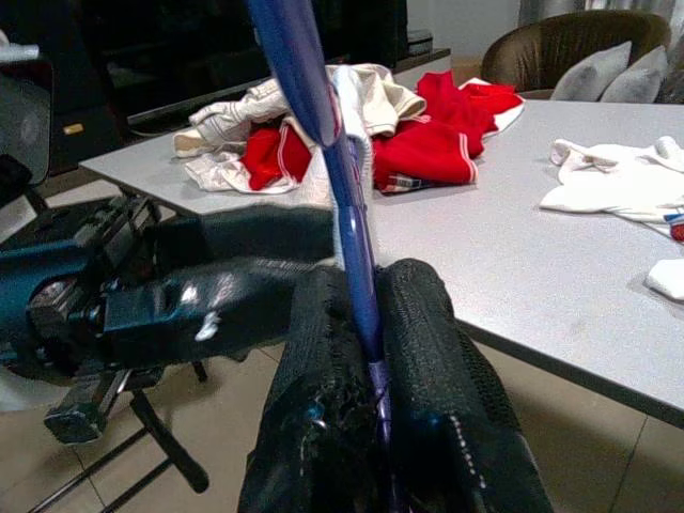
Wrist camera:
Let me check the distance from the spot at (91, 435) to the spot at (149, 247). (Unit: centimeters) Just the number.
6.8
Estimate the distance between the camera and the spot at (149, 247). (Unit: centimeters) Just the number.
16.2
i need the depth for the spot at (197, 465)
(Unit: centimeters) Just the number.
100.7
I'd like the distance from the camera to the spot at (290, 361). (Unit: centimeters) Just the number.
6.5
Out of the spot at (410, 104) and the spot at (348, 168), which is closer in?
spot at (348, 168)
